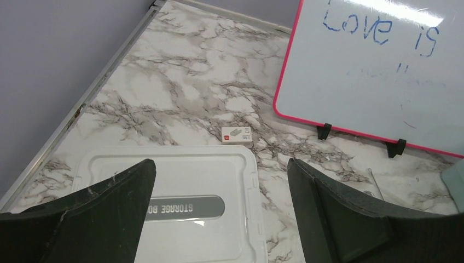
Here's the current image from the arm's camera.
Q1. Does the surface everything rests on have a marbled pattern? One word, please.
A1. Yes

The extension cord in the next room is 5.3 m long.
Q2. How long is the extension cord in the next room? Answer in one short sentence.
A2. The extension cord is 5.3 m long.

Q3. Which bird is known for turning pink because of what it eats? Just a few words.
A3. The flamingo

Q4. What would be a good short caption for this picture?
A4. Robot gripper over a marbled surface

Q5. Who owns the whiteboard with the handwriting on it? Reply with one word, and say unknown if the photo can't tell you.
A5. Unknown

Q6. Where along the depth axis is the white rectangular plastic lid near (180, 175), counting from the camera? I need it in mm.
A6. 389 millimeters

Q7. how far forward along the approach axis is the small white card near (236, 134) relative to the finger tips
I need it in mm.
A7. 197 millimeters

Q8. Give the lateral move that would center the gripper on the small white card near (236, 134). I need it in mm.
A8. Right 13 millimeters

